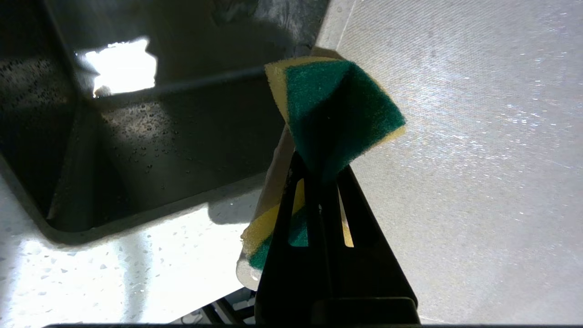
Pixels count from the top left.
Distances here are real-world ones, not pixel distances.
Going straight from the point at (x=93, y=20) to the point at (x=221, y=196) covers 25.8 cm.
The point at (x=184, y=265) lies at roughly 21.5 cm from the camera.
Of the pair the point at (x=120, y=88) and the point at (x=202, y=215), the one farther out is the point at (x=120, y=88).
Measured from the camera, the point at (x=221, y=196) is 20.8 cm away.
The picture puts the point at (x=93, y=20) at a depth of 31.0 cm.
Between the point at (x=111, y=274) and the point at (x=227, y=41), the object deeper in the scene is the point at (x=227, y=41).
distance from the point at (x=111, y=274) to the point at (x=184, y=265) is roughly 4.6 cm
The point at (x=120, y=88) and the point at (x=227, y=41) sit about 14.3 cm from each other.
